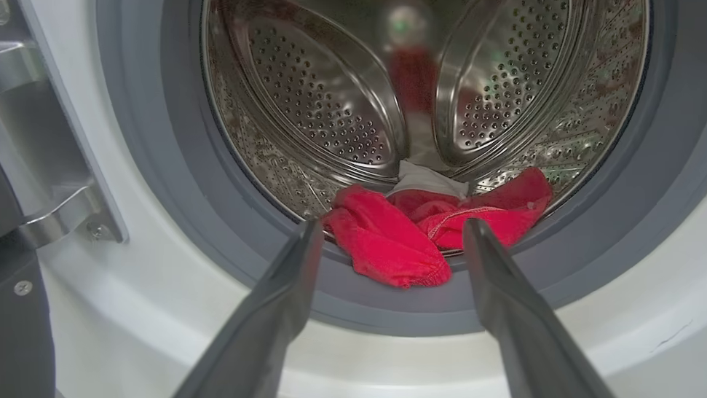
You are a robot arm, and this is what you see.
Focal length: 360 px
Query: How far do you reckon the spot at pixel [140, 387] is from the spot at pixel [574, 72]?
[A] 102 cm
[B] 62 cm
[C] 38 cm
Result: [B]
Query: Depth reading at the spot at pixel [574, 72]?
[A] 23 cm
[B] 48 cm
Result: [B]
Query: Which is farther from the spot the photo was taken from, the spot at pixel [140, 387] or the spot at pixel [44, 257]?
[A] the spot at pixel [140, 387]
[B] the spot at pixel [44, 257]
Result: [A]
Query: Distance from camera to the spot at pixel [12, 355]: does it exceed 14 cm?
[A] No
[B] Yes
Result: [B]
Query: Tell me the distance between the camera and the spot at pixel [92, 207].
[A] 140 cm
[B] 22 cm
[C] 75 cm
[D] 40 cm
Result: [B]
Query: Which one is more in the foreground, the spot at pixel [154, 256] or the spot at pixel [383, 206]?
[A] the spot at pixel [154, 256]
[B] the spot at pixel [383, 206]
Result: [A]
Query: How much distance lies between the spot at pixel [44, 257] and the spot at pixel [92, 207], point to point? No need to be exact.
Result: 5 cm
